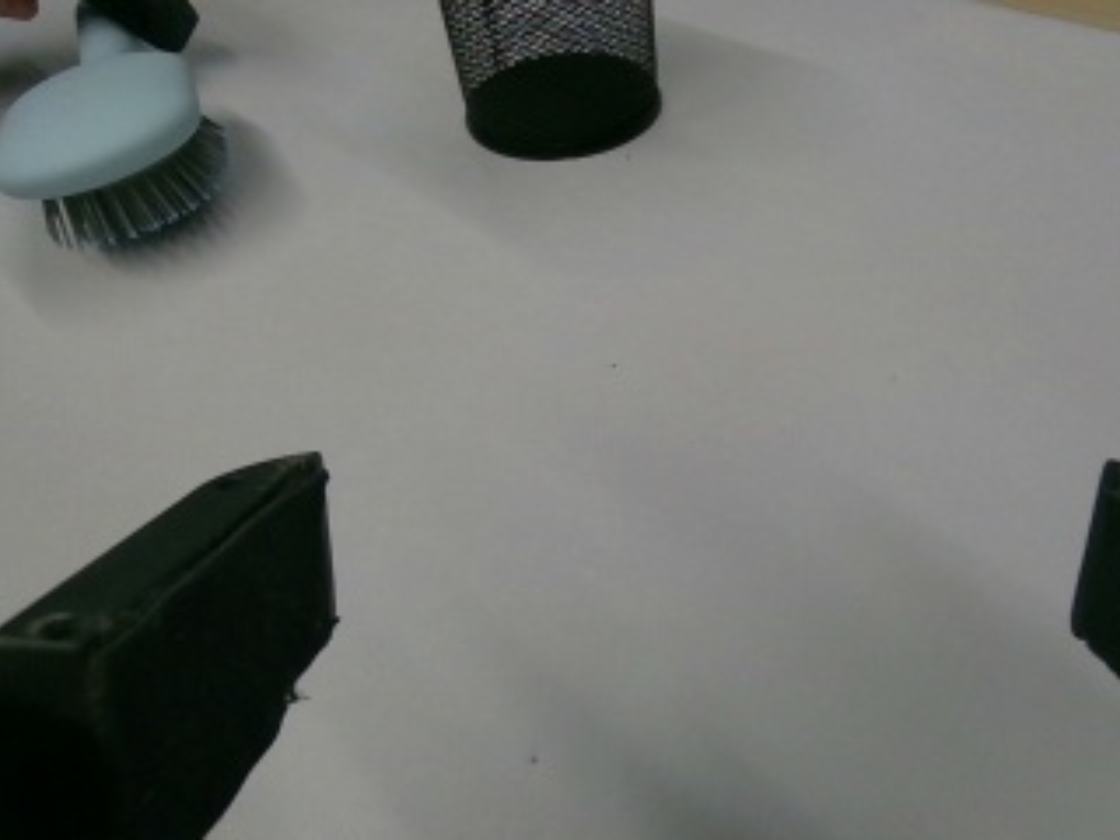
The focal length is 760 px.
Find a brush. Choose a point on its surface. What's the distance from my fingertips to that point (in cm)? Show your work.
Where the fingertips would meet: pixel (684, 478), depth ≈ 11.2 cm
Brush: pixel (110, 148), depth ≈ 26.5 cm
Ahead = object depth − fingertip depth = 26.5 − 11.2 = 15.3 cm
Right of the fingertips ≈ -19.0 cm
Down from the fingertips ≈ -10.5 cm
Distance = √(ahead² + right² + down²) = √(15.3² + (-19.0)² + (-10.5)²) = 26.6 cm
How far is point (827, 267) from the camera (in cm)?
24.1
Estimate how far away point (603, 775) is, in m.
0.149
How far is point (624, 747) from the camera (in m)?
0.152
